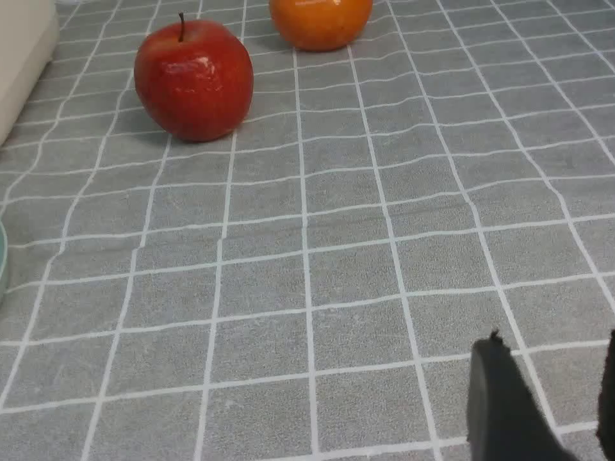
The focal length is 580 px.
Which is nearer in depth, the spot at (438, 156) or the spot at (113, 349)?
a) the spot at (113, 349) b) the spot at (438, 156)
a)
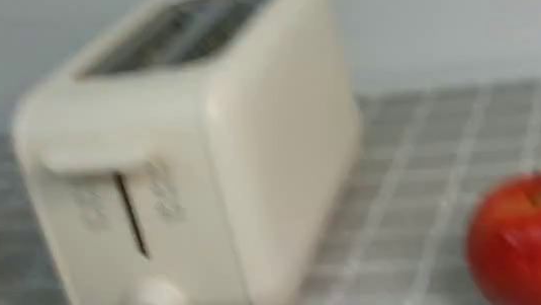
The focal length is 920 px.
Which is nearer in depth, the spot at (390, 150) or the spot at (169, 137)?
a) the spot at (390, 150) b) the spot at (169, 137)
b)
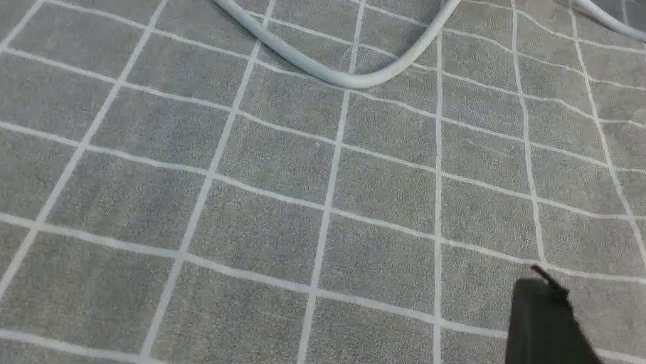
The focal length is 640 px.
Which is nearer in depth, the spot at (513, 37) or the spot at (200, 179)?
a) the spot at (200, 179) b) the spot at (513, 37)
a)
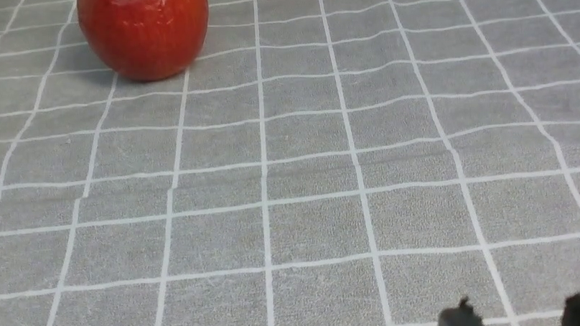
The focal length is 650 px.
Which is nearer in depth, the spot at (278, 177) or the spot at (520, 52)?
a) the spot at (278, 177) b) the spot at (520, 52)
a)
